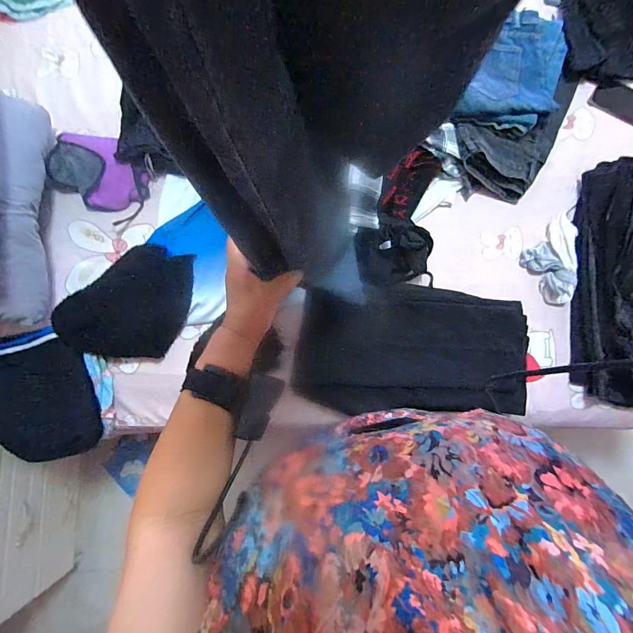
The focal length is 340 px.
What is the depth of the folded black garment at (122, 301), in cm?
78.2
